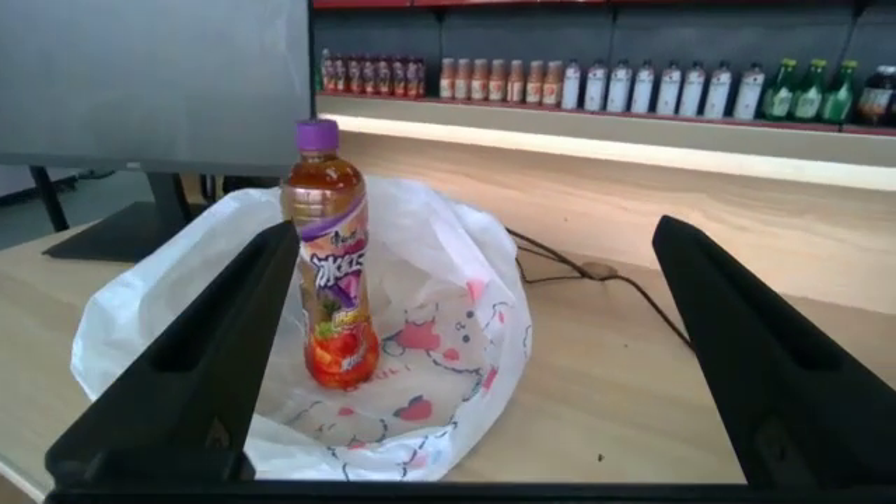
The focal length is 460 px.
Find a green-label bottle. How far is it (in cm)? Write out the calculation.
Position in the image: (807, 97)
Endpoints: (801, 121), (817, 59)
Size in the image = sqrt((817 - 801)^2 + (121 - 59)^2) = 64 px
Actual size ≈ 18.8 cm
Distance = focal length * actual size / size in the image = 460 * 18.8 / 64 = 135.1 cm
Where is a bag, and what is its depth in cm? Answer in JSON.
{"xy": [366, 422], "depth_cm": 35.0}
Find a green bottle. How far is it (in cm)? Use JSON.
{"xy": [837, 97], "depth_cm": 134.8}
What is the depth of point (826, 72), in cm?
145.0
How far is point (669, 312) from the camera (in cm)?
47.0
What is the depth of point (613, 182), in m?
0.531
